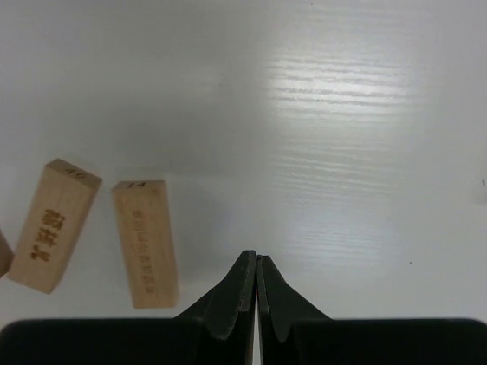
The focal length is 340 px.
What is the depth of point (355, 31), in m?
0.161
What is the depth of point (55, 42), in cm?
15.6
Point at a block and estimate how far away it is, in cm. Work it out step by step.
Position in the image: (146, 244)
Edges: (137, 180), (154, 308)
Size in the image = √((154 − 137)² + (308 − 180)²) = 129 px
Physical size ≈ 7.6 cm
Distance = focal length × physical size ÷ size in the image = 340 × 7.6 ÷ 129 = 20.0 cm
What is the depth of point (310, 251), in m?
0.207
